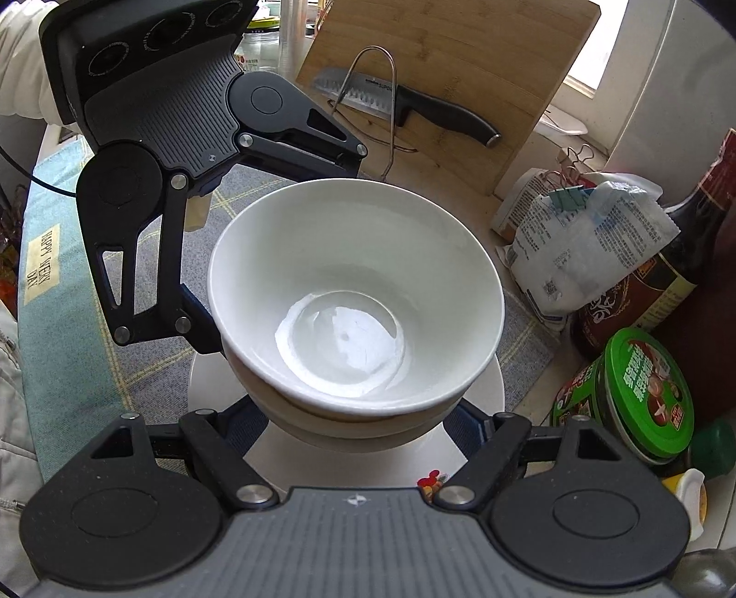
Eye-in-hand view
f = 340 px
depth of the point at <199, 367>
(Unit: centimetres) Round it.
About 19 cm.
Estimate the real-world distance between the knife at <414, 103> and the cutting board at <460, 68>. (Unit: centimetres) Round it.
About 6 cm.
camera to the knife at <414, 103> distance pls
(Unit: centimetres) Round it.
About 30 cm.
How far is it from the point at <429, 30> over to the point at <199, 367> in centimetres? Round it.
About 39 cm.
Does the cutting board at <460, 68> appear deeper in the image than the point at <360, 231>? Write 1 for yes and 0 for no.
1
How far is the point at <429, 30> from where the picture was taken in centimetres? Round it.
About 27 cm.
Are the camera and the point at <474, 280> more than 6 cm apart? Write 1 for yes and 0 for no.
1
